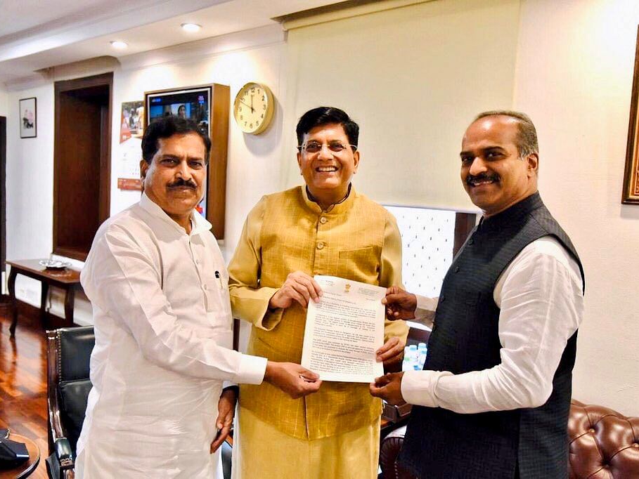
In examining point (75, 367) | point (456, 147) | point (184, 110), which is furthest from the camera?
point (184, 110)

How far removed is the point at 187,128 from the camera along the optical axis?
4.82 ft

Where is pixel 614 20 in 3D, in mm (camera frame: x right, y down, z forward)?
(1226, -912, 2131)

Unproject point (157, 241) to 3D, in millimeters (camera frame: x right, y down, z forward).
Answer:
(-436, 5, 1408)

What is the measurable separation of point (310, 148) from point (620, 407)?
1761mm

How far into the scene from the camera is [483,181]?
1.24 meters

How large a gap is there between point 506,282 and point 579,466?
4.28ft

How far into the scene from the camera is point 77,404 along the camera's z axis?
2.11 m

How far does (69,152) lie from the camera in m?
5.79

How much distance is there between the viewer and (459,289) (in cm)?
130

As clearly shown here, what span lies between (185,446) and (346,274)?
2.14ft

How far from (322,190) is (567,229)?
132 centimetres

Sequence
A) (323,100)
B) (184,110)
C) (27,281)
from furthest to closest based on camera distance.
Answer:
(27,281), (184,110), (323,100)

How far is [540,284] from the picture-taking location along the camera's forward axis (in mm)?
1090

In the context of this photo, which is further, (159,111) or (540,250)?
(159,111)

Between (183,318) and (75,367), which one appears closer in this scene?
(183,318)

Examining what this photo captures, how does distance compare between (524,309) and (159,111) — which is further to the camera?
(159,111)

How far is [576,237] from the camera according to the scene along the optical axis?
2.28 metres

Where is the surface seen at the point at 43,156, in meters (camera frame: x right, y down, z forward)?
(-3.19, -0.96, 6.07)

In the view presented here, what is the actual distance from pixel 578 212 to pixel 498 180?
1253 millimetres

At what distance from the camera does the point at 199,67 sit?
4132 mm

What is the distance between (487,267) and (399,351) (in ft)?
1.47

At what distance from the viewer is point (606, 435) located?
2032 millimetres
